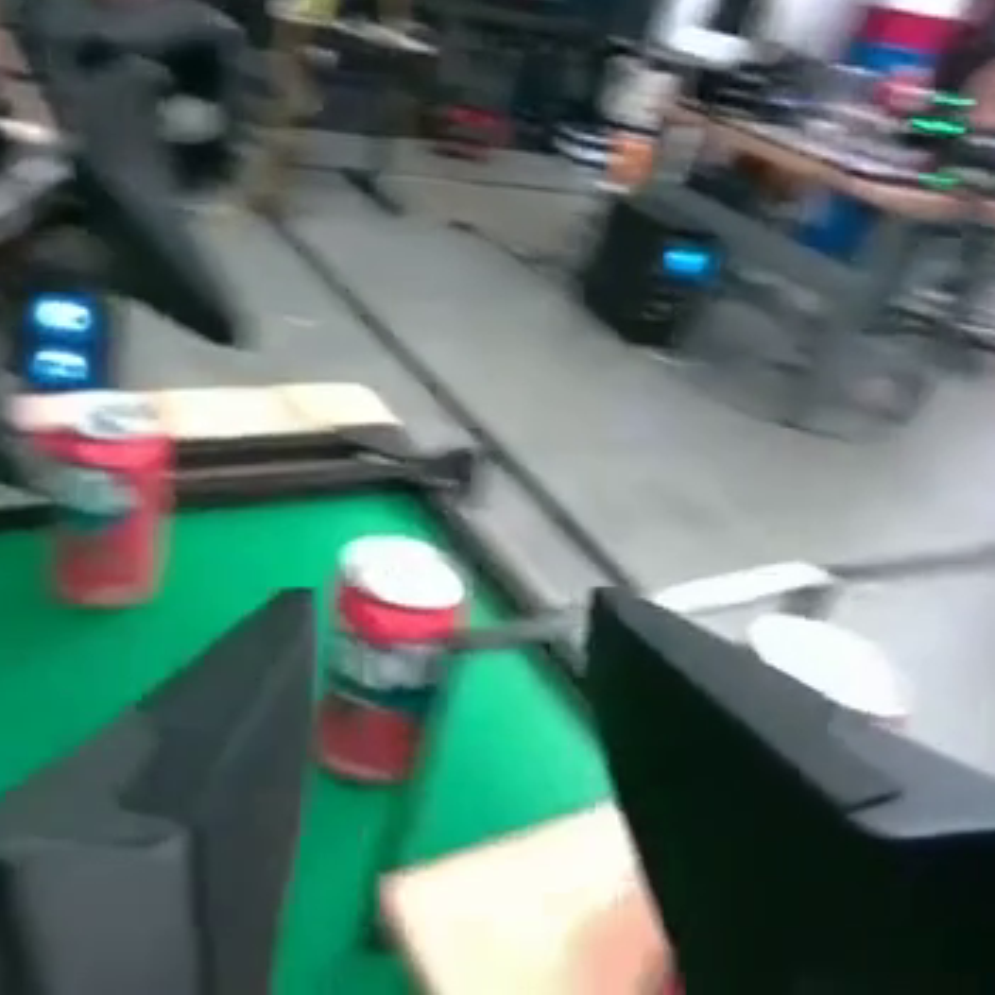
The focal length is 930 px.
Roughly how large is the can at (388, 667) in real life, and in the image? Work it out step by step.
Real size ≈ 12.7 cm
Opposite edges: (370, 780), (410, 540)
Size in the image = √((410 − 370)² + (780 − 540)²) = 243 px
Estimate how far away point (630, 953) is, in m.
0.381
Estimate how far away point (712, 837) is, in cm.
7.6
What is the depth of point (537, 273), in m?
4.143
